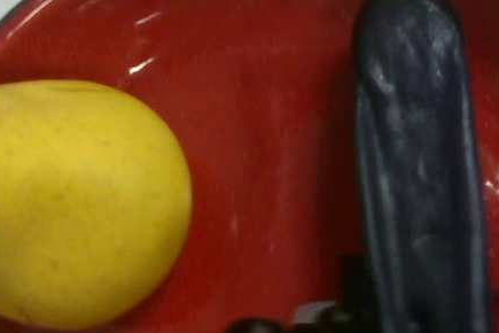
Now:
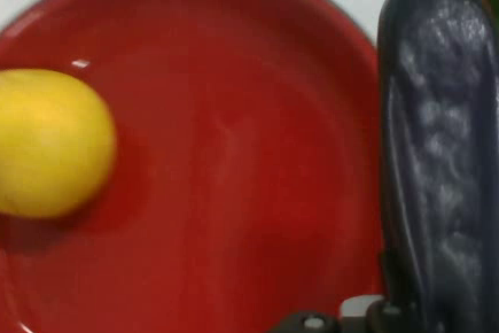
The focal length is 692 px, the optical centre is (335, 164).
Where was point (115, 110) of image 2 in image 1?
[185, 140]
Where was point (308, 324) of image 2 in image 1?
on the gripper
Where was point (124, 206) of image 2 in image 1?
[198, 293]
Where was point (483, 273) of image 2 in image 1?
moved
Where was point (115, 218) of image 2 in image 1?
[184, 313]
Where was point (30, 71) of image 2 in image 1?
[58, 83]
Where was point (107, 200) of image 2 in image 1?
[172, 282]
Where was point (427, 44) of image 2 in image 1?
moved
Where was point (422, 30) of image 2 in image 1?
moved
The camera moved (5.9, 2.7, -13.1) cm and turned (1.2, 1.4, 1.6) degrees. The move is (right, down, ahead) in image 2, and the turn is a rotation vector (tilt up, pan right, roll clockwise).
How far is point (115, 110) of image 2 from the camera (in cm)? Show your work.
In image 1: (185, 140)
Lens distortion: small
Corrected for the turn = (185, 140) rotated by (-1.2, -1.4, -1.6) degrees = (167, 159)
Shift in x = 167 − 115 = 52 px
Pixels from centre = 167 − 335 = -168 px
Depth = (focal length × move right − pixels from centre × move ahead) / shift = (692 × 5.9 − (-168) × (-13.1)) / 52 = (4082.8 − 2200.8) / 52 = 1882 / 52 = 36.2 cm
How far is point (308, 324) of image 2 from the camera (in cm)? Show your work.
In image 1: it moves with the camera, so can't triangulate
Depth ≈ 13.4 cm
